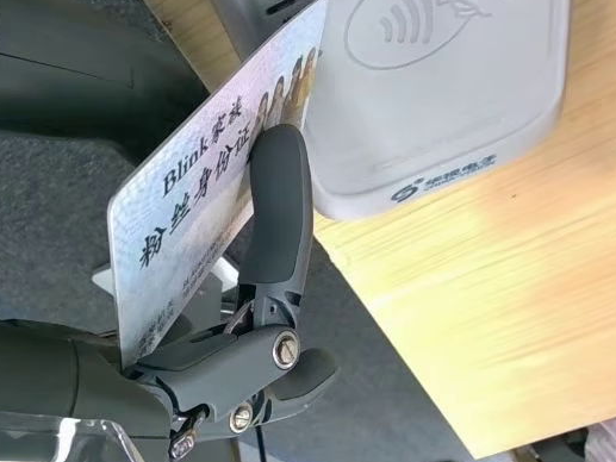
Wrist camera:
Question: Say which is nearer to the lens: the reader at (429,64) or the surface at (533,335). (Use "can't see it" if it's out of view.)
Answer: The reader at (429,64) is nearer the lens.

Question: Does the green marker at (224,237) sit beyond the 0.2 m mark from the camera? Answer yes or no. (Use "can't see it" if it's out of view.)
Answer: can't see it

